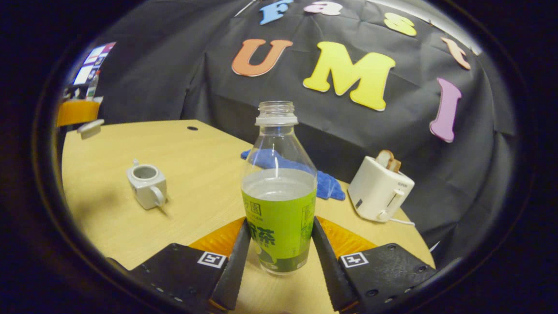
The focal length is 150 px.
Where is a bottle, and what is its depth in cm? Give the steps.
Position in the image: (279, 181)
Opposite edges: (241, 186), (315, 189)
Apparent size = √((315 − 241)² + (189 − 186)²) = 74 px
Physical size ≈ 4.7 cm
Depth = focal length × physical size ÷ apparent size = 150 × 4.7 ÷ 74 = 9.5 cm
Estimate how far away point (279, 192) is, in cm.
8.8
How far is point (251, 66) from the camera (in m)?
0.66
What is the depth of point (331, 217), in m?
0.33
